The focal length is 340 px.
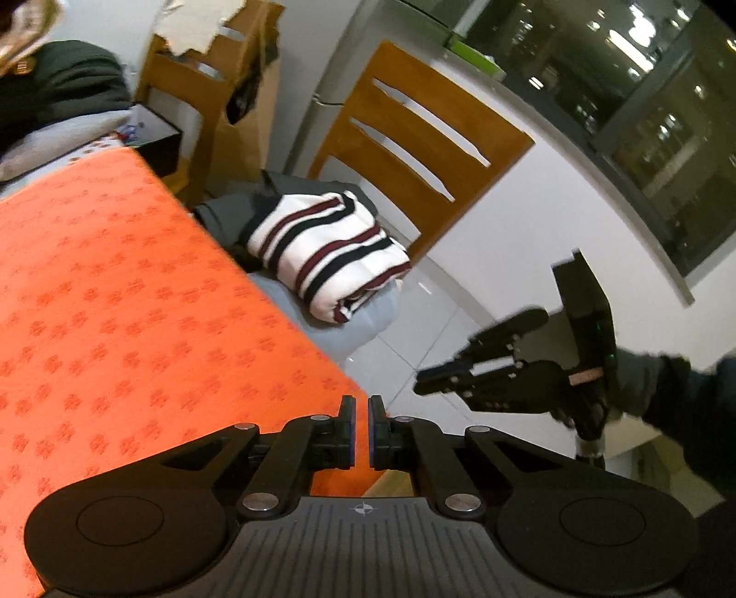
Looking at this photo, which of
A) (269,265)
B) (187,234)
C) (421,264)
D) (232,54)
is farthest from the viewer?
(421,264)

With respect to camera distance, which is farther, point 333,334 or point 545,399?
point 333,334

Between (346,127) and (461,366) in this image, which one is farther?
(346,127)

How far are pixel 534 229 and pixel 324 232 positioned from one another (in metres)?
1.128

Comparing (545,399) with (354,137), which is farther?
(354,137)

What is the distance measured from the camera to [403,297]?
1501 millimetres

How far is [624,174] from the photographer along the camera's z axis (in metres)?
0.994

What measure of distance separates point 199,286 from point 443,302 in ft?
4.812

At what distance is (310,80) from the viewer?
81.4 centimetres

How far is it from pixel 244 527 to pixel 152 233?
24.0 centimetres

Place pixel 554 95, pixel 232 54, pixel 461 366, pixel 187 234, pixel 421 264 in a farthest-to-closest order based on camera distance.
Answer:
pixel 421 264 > pixel 554 95 > pixel 232 54 > pixel 461 366 > pixel 187 234

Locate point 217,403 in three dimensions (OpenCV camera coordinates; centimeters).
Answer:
(-8.4, 4.8, 18.3)

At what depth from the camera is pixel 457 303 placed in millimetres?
1645

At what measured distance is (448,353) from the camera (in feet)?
4.693

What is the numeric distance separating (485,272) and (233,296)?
58.17 inches

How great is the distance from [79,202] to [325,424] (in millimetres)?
273

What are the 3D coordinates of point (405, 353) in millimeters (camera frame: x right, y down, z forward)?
(163, 125, 1329)

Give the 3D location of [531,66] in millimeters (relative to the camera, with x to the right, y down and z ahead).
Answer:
(656, -993, 952)

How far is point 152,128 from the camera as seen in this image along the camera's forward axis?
675mm

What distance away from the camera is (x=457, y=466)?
7.4 cm

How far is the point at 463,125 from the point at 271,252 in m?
0.497

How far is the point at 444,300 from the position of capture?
160.8 centimetres

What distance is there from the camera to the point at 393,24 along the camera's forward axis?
0.709m
